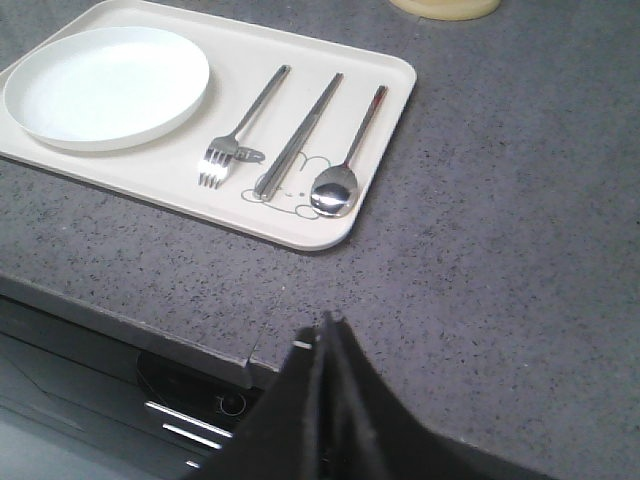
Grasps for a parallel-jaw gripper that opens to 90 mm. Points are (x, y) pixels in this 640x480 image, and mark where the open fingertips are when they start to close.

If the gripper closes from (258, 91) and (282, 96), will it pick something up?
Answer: No

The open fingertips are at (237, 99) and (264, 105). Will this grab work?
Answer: No

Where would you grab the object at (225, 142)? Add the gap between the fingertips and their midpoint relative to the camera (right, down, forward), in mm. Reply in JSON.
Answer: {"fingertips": [[231, 122], [259, 130]], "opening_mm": 28, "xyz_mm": [-65, -94, 452]}

